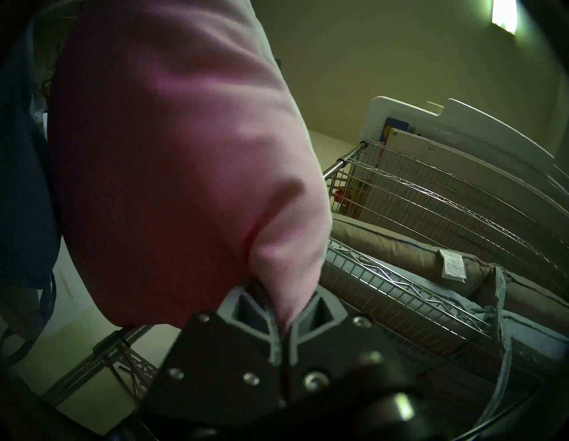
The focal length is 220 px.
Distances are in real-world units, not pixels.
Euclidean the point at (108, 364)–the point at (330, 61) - 240.8 cm
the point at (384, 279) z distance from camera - 37.5 cm
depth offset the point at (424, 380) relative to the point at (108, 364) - 25.0 cm
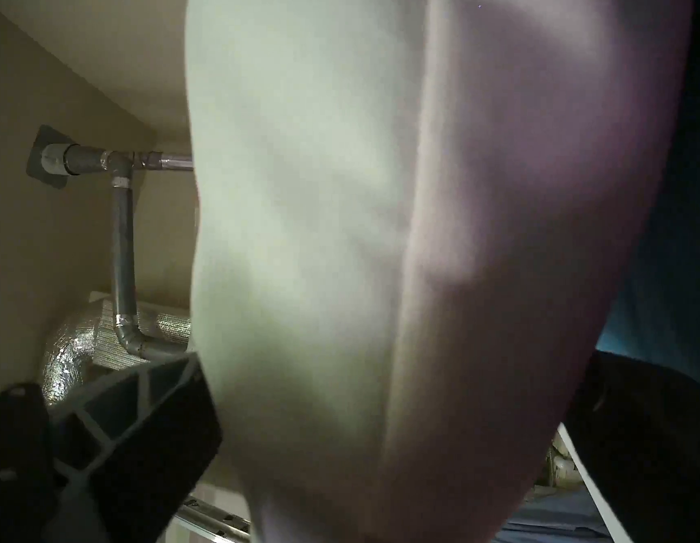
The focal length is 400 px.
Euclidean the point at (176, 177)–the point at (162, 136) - 42.4 cm
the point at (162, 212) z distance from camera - 259.9 cm
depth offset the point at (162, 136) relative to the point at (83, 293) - 42.7 cm
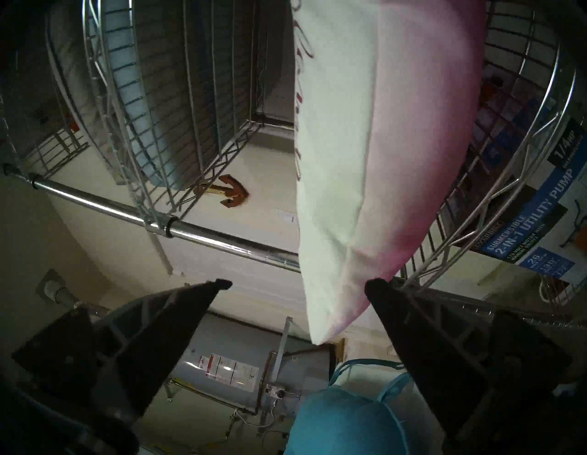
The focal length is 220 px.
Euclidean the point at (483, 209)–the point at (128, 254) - 211.3 cm
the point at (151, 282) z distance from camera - 193.4 cm
